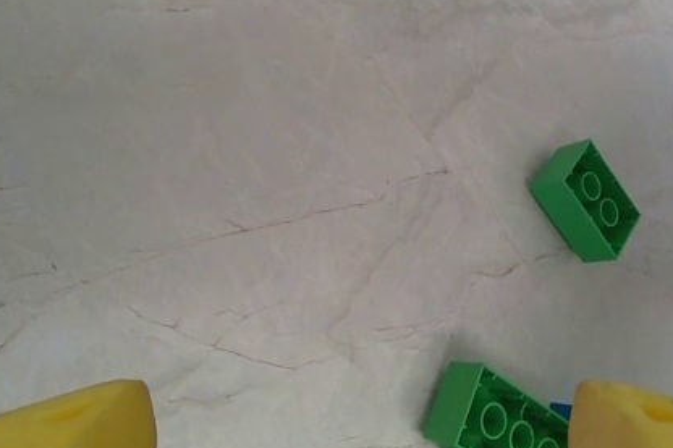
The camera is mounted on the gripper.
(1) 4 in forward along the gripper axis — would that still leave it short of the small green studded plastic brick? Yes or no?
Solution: Yes
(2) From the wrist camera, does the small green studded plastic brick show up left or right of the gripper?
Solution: Right
